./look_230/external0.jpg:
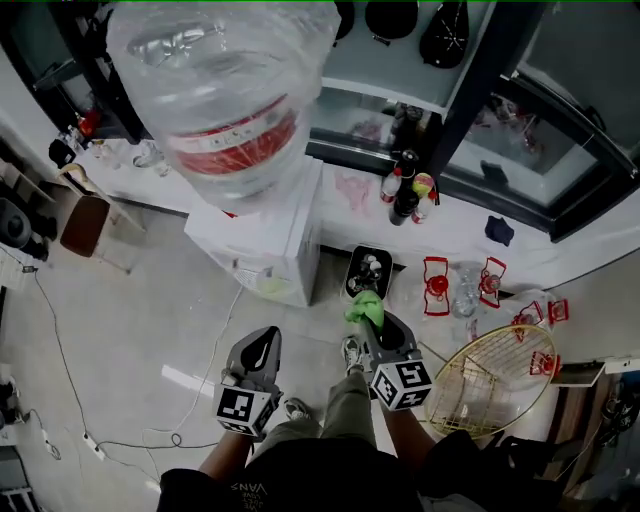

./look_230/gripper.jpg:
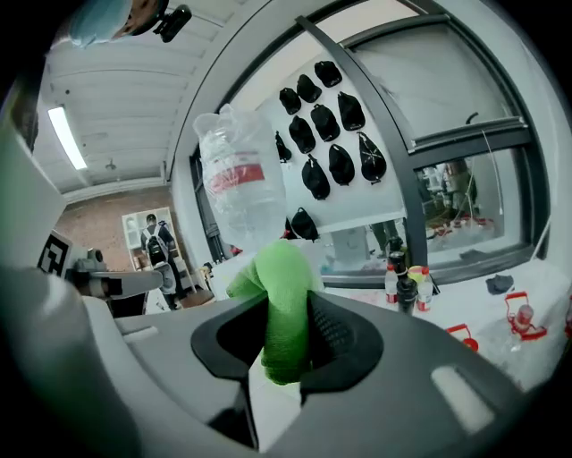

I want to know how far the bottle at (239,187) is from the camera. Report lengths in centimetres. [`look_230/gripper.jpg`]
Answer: 35.6 centimeters
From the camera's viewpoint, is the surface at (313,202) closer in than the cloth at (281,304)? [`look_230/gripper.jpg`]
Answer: no
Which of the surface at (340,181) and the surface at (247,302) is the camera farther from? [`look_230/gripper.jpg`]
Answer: the surface at (340,181)
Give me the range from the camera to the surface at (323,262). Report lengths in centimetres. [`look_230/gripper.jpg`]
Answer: 108.7 centimeters
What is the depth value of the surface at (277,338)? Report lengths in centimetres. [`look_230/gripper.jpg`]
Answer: 8.2 centimeters
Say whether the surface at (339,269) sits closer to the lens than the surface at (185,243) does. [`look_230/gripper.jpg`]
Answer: yes
